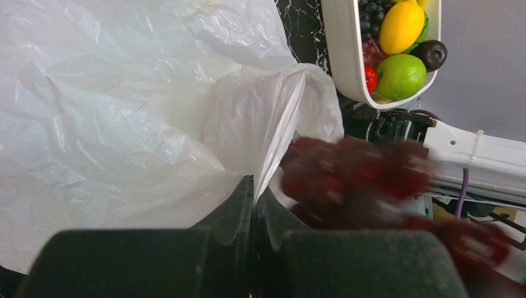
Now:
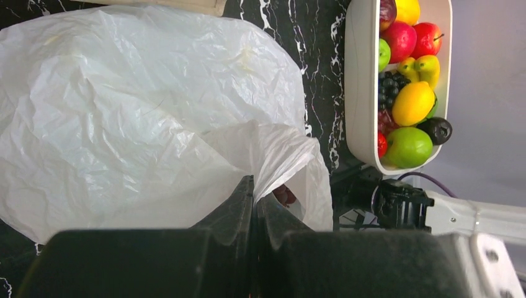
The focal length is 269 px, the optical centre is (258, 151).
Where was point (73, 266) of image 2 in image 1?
on the gripper
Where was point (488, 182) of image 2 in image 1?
[489, 103]
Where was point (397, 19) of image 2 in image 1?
out of view
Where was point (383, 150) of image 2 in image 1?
[372, 84]
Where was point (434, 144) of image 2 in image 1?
[428, 70]
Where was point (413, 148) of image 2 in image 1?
[405, 76]
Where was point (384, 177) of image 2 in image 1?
[378, 111]
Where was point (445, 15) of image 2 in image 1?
out of view
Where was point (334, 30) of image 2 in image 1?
out of view
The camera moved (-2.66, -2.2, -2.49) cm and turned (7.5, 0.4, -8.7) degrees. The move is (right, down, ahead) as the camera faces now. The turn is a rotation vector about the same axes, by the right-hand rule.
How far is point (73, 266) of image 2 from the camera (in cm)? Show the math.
Same point in image 1: it moves with the camera, so can't triangulate
Estimated depth ≈ 3.0 cm
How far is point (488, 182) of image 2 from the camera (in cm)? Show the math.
Same point in image 1: (489, 103)
Lens distortion: small
With the camera's turn undone = (489, 103) rotated by (-7.5, -0.4, 8.7) degrees = (486, 173)
Disparity in y = 173 - 182 = -9 px, too small to triangulate
Estimated depth ≈ 60.0 cm
